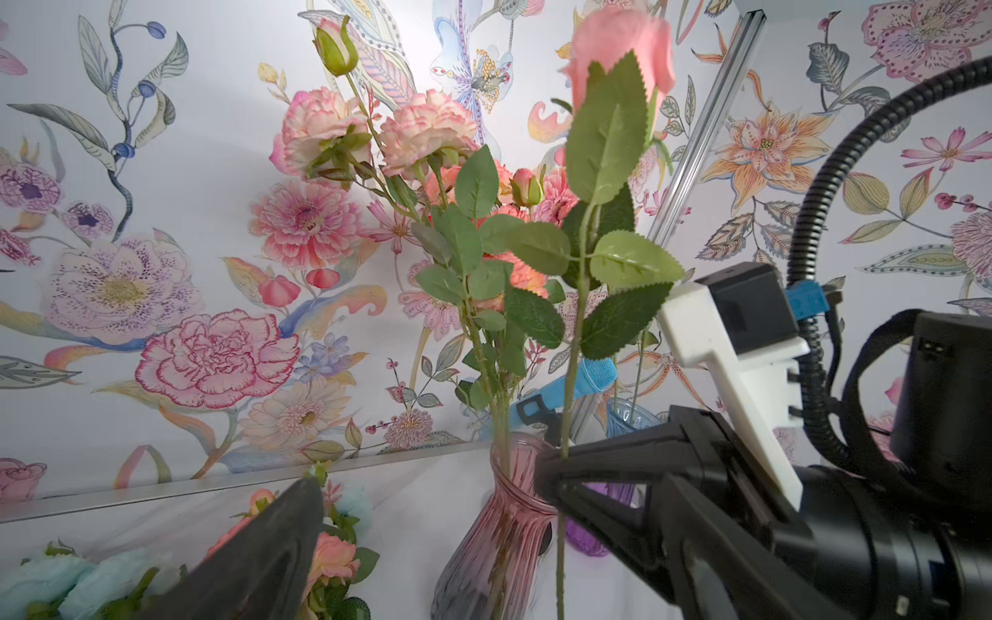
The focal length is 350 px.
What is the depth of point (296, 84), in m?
0.373
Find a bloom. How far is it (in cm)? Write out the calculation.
Location: (222, 358)
Opposite edges: (210, 316), (224, 407)
Size in pixels = sqrt((224 - 210)^2 + (407 - 316)^2) = 92 px
Real size: about 11.7 cm
Depth = focal length * real size / size in pixels = 350 * 11.7 / 92 = 44.5 cm
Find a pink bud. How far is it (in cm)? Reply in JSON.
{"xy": [277, 291], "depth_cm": 43.6}
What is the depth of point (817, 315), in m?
0.152
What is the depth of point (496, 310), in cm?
29.6
